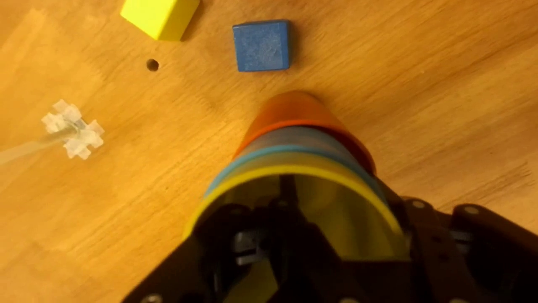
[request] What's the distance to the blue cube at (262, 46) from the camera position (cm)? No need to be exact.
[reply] 19cm
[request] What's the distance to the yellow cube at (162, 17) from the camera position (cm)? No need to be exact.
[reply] 19cm
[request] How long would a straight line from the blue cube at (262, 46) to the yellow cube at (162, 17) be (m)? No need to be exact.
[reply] 0.07m
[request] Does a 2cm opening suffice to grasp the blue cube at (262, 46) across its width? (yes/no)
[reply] no
